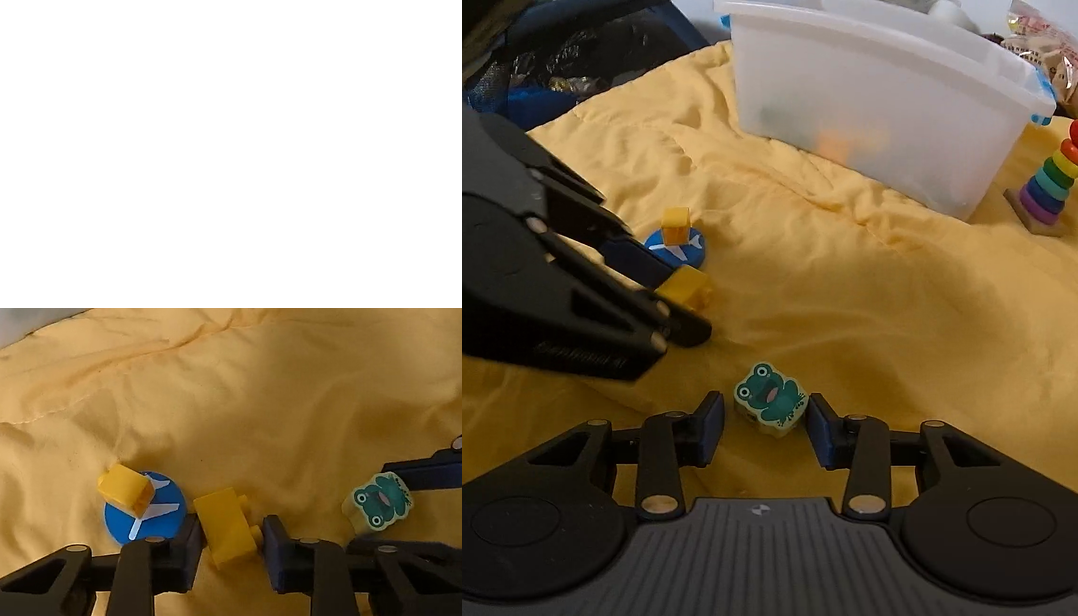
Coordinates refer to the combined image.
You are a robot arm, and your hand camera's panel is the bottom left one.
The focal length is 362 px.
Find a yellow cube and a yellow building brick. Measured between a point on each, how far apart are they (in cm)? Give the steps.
Yellow cube: pixel (126, 497), depth ≈ 14.4 cm
Yellow building brick: pixel (227, 526), depth ≈ 14.6 cm
Gap in the image plane ≈ 4.4 cm
Depth gap = 14.6 - 14.4 = 0.2 cm
Distance = sqrt(gap in the image plane^2 + depth gap^2) = sqrt(4.4^2 + 0.2^2) = 4.4 cm
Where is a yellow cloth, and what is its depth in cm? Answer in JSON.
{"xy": [280, 371], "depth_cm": 20.5}
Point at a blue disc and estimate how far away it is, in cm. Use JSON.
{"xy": [145, 516], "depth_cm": 15.5}
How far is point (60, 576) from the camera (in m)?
0.079
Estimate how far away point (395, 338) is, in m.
0.228
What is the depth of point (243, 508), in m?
0.153
